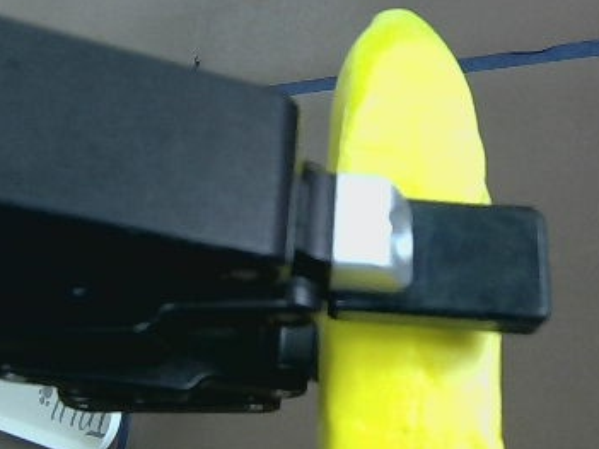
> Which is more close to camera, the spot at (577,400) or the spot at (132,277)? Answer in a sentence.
Looking at the spot at (577,400) and the spot at (132,277), the camera sits closer to the spot at (132,277).
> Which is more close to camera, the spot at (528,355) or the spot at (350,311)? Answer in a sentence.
Looking at the spot at (528,355) and the spot at (350,311), the camera sits closer to the spot at (350,311).
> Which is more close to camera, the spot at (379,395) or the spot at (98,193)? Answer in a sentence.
Looking at the spot at (379,395) and the spot at (98,193), the camera sits closer to the spot at (98,193).
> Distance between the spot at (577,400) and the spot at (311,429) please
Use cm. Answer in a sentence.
The 3D distance between the spot at (577,400) and the spot at (311,429) comes to 17.3 centimetres.
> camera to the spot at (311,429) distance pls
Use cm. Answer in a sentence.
The spot at (311,429) appears at a camera distance of 50.0 centimetres.
